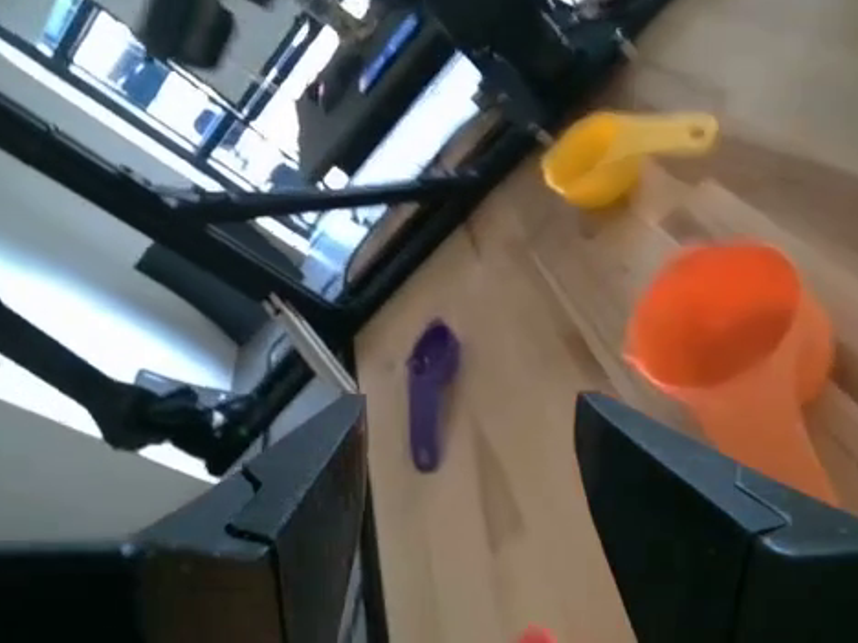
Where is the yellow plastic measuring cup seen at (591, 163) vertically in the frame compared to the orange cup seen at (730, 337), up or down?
up
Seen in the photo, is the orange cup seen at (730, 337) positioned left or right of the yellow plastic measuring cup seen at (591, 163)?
right
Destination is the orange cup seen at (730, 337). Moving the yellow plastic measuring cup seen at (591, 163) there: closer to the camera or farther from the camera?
closer
